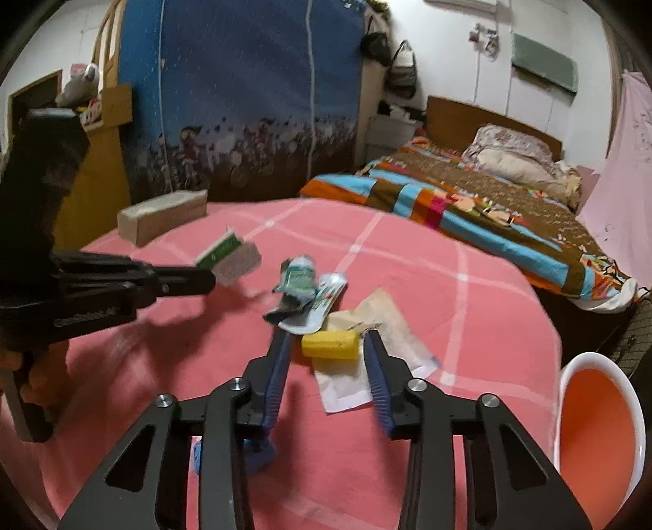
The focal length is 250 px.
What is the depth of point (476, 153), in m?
1.460
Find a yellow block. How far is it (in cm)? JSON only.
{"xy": [327, 345], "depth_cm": 12.0}
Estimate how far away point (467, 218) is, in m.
0.521
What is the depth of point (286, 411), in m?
0.108
